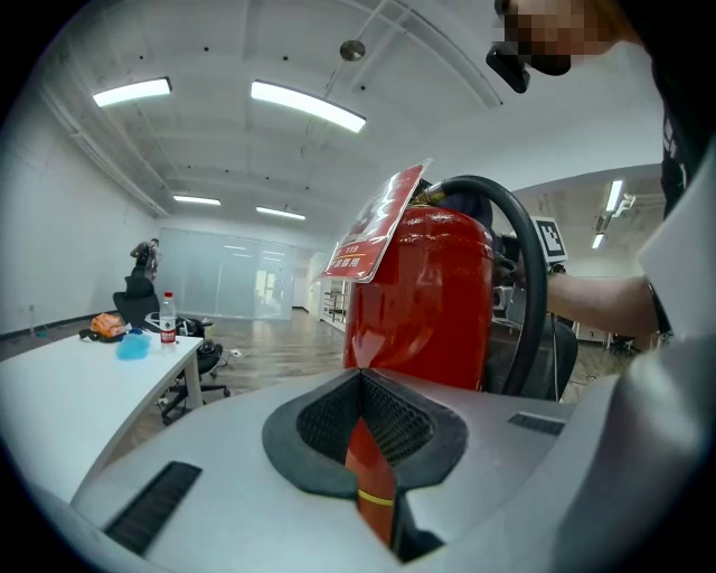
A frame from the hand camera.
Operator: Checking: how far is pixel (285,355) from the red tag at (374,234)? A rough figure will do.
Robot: Estimated: 2.8 m.
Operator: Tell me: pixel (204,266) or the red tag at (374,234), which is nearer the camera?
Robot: Closer: the red tag at (374,234)
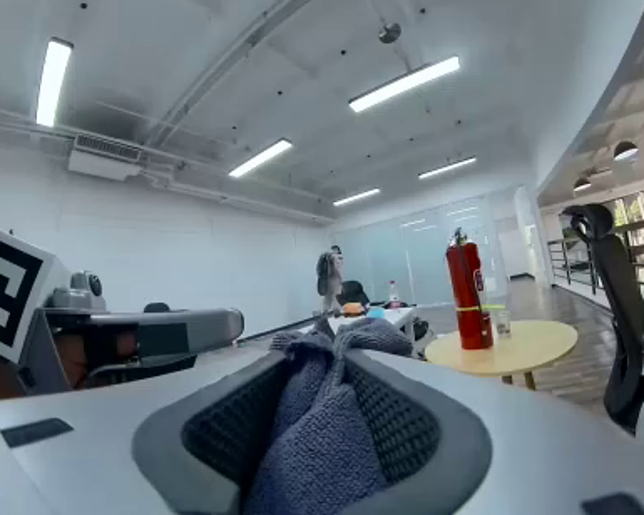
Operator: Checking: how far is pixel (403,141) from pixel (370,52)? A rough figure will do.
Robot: Estimated: 2.9 m.
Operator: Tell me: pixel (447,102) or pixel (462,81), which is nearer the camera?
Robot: Closer: pixel (462,81)
